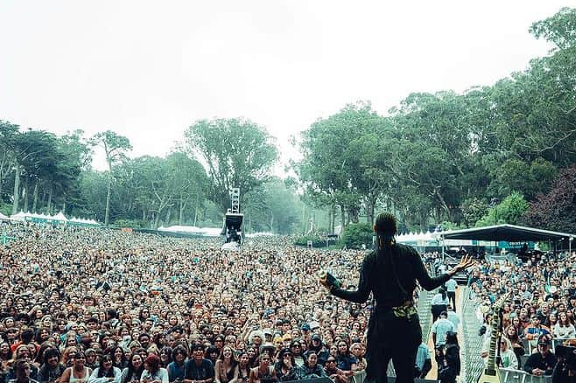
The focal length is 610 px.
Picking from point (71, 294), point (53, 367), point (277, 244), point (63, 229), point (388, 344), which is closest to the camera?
point (388, 344)

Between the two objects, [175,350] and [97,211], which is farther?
[97,211]

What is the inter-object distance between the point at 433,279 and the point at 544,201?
26.0 meters

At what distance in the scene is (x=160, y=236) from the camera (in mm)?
53958

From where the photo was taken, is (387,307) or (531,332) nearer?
(387,307)

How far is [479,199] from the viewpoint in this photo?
39642mm

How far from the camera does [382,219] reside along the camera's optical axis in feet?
12.0

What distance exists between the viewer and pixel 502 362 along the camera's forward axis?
26.1ft

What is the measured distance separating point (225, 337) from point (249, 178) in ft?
172

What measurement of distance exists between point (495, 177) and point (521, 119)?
5.14 meters

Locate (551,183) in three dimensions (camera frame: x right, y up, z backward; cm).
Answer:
(1435, 46, -3212)

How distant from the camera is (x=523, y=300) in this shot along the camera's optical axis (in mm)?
14274

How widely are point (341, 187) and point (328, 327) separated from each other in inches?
1625

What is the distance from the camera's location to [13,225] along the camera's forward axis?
35.3 metres

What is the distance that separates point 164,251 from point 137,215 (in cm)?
5152

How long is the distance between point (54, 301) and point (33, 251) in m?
11.7

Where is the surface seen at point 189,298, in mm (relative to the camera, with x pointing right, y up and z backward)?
(-2311, -2547, -14651)

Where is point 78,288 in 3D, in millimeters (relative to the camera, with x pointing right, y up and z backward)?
(-5342, -2510, -16097)

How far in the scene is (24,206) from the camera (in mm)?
63041

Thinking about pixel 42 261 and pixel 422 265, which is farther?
pixel 42 261

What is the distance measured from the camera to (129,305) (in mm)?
13221

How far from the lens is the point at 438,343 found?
916 centimetres

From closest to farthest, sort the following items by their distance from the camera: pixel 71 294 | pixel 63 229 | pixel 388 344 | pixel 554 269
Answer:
pixel 388 344
pixel 71 294
pixel 554 269
pixel 63 229
